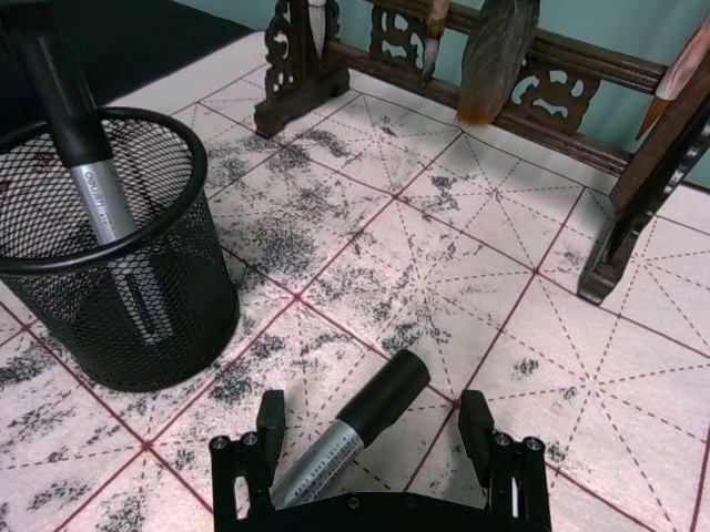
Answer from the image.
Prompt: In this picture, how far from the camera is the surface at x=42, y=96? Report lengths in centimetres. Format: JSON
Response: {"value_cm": 15.4}

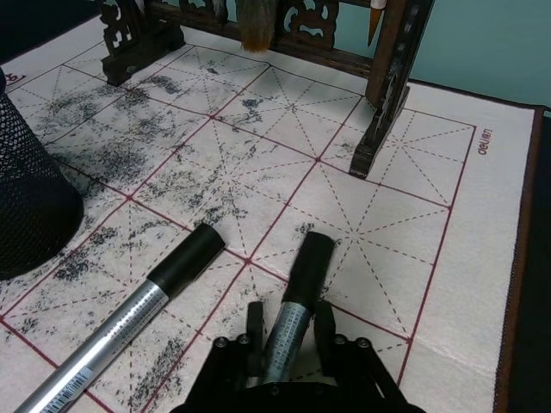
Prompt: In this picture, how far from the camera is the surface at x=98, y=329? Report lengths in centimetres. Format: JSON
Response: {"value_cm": 16.5}

